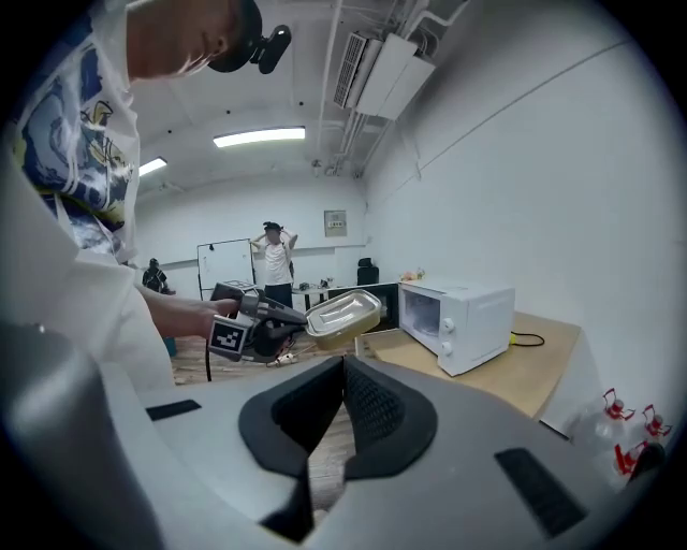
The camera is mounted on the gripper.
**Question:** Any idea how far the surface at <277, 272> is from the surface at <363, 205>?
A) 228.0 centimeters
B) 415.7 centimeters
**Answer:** A

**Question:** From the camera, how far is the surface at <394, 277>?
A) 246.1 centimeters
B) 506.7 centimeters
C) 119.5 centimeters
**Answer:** A

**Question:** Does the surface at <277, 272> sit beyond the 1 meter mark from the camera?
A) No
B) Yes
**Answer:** B

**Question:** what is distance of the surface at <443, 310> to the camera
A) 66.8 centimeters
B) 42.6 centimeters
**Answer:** B

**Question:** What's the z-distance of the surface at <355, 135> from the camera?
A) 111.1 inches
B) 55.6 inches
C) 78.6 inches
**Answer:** C

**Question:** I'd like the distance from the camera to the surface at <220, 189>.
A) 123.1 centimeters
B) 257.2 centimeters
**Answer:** B

